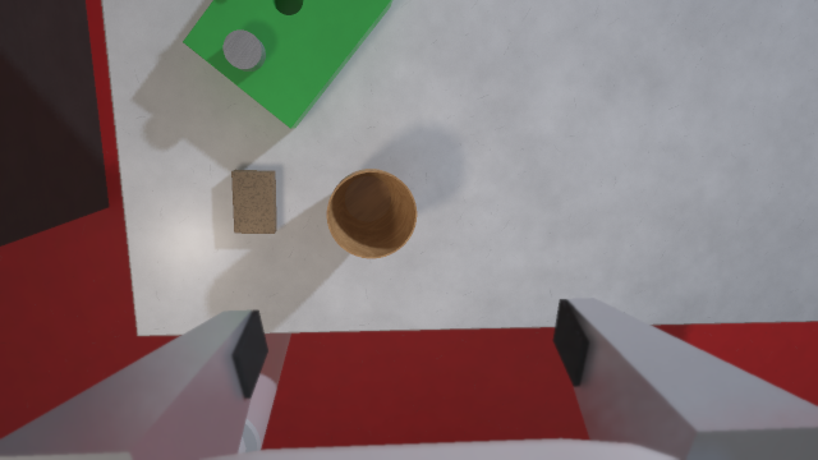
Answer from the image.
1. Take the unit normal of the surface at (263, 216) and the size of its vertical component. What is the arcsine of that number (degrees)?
About 90 deg
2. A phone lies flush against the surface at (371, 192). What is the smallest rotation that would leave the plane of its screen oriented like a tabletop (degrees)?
About 0 deg
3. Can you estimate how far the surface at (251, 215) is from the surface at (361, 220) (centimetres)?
About 10.0 cm
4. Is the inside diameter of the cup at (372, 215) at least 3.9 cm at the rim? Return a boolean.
True
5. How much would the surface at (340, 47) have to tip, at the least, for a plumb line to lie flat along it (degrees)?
About 89 deg
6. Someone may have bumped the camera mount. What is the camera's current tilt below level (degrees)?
About 74 deg
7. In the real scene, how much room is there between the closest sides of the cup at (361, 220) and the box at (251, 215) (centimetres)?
About 5.7 cm
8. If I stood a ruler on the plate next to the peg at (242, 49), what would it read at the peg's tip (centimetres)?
About 1.8 cm
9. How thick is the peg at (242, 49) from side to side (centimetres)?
About 2.8 cm
